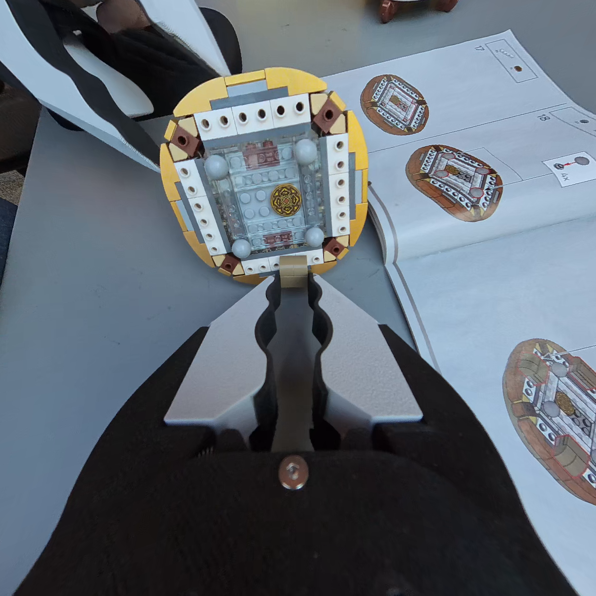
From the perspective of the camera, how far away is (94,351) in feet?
0.521

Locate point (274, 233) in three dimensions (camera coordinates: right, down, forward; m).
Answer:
(-0.013, -0.035, 0.137)

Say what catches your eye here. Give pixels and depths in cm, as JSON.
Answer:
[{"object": "small tan brick", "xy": [292, 272], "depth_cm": 14.2}, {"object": "open instruction booklet", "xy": [483, 161], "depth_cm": 16.6}]

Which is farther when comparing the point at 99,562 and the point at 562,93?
the point at 562,93

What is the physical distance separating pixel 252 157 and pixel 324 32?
243 millimetres

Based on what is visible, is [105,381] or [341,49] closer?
[105,381]

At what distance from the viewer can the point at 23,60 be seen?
0.357 feet

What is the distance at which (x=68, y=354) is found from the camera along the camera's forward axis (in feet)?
0.525

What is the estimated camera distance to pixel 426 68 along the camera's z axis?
21.7 centimetres

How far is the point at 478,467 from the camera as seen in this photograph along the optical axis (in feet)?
0.178

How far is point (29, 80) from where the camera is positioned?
112 millimetres

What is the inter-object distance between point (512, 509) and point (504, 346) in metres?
0.116

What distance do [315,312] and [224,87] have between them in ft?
0.322

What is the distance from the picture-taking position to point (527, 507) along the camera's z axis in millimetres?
114

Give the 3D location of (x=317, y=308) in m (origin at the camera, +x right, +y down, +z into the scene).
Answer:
(0.008, 0.004, 0.105)

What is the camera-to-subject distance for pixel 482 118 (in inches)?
7.50

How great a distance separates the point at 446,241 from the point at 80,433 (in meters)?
0.243

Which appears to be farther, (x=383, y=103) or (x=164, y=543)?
(x=383, y=103)
